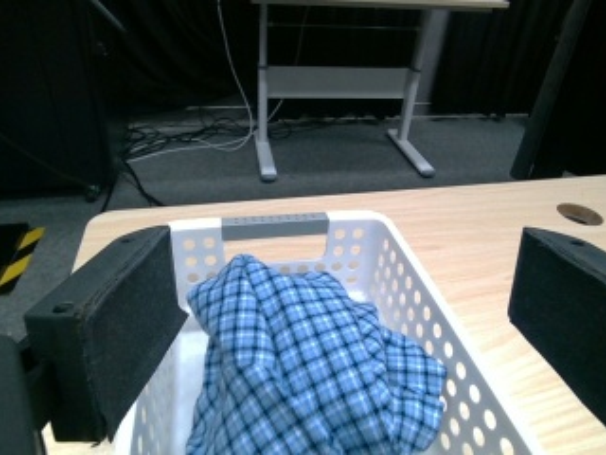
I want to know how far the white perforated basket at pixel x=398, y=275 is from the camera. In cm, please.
29 cm.
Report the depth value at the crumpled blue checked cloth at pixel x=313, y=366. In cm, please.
19 cm.
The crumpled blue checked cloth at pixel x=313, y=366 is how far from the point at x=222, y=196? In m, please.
1.56 m.
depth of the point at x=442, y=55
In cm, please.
241 cm.
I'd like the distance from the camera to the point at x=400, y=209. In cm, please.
47 cm.
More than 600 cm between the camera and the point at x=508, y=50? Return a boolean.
False
